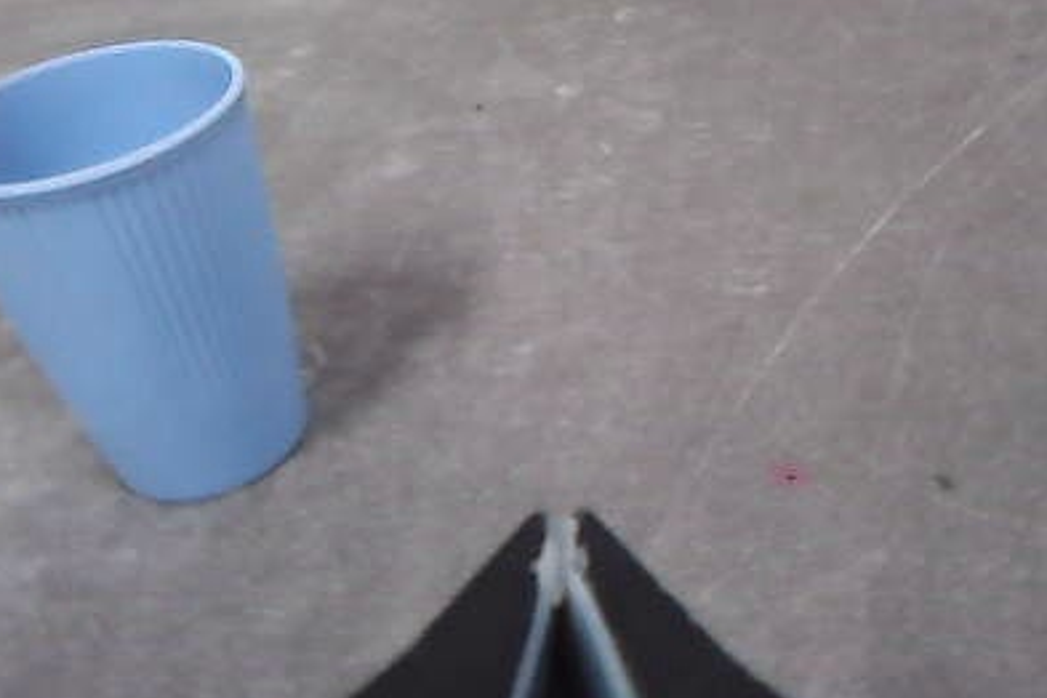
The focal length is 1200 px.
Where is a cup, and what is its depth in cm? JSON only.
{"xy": [94, 179], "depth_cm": 26.6}
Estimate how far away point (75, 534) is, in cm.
33.1
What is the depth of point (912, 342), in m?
0.341
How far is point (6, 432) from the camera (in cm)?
37.6
